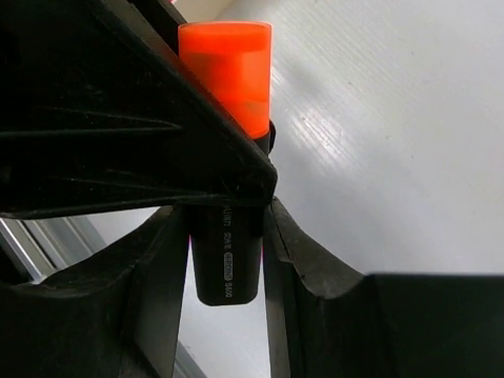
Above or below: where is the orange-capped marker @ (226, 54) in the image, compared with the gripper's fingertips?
above

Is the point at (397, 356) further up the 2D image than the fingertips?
no

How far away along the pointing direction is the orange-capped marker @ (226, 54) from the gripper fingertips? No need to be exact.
about 1 centimetre

